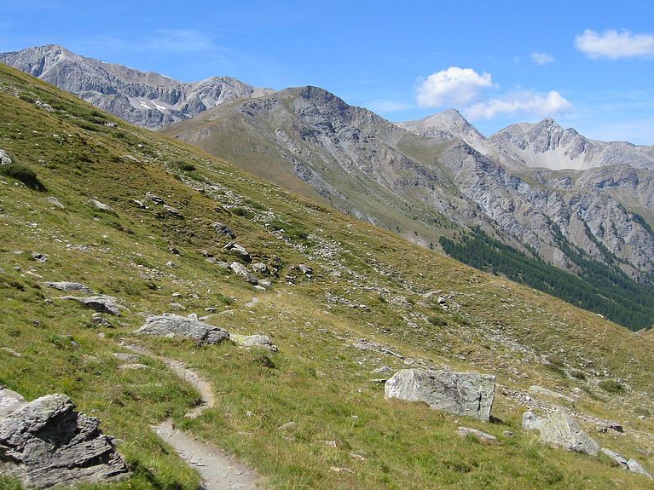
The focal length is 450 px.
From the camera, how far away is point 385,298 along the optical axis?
46259mm

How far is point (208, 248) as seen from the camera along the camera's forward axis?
41.9m

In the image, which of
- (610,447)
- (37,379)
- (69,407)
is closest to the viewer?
(69,407)

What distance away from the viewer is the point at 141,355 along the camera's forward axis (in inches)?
675

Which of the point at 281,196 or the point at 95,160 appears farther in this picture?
the point at 281,196

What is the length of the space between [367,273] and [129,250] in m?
27.4

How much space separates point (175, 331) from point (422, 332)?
26.0 metres

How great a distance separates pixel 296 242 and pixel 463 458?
129 ft

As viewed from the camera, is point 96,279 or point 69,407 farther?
point 96,279

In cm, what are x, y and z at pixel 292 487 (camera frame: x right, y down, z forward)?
(-87, 603, 1122)

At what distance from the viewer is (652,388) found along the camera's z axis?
42323 mm

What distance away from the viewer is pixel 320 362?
24448 millimetres

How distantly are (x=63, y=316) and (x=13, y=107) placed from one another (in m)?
43.0

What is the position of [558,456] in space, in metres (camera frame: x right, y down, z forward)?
(8.66, 7.98, 18.13)

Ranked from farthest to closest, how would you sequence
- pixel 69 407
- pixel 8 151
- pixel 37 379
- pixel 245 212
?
pixel 245 212 → pixel 8 151 → pixel 37 379 → pixel 69 407

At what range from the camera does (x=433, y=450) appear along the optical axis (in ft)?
52.6

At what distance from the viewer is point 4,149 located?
3891cm

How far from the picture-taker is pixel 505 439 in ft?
60.1

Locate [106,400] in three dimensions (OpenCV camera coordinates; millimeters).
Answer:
(-6531, 4618, 12784)

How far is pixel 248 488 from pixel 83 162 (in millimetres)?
43703

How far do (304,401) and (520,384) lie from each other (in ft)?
77.4

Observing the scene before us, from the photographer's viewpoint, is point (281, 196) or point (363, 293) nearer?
point (363, 293)

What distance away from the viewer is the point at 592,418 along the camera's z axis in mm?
28782
